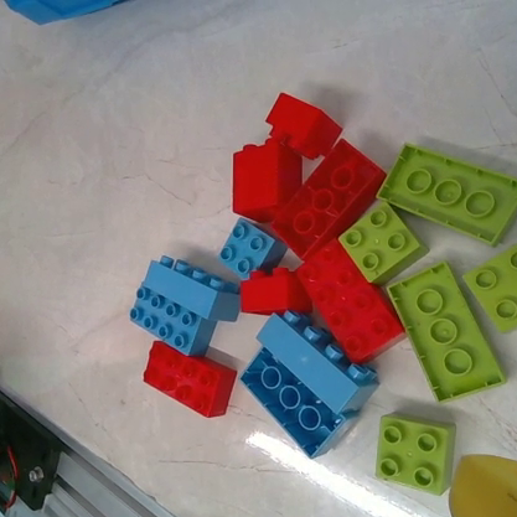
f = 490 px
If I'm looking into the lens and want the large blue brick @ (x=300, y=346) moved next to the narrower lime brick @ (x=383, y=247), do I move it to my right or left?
left
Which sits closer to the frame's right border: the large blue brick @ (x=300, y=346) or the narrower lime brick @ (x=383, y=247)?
the narrower lime brick
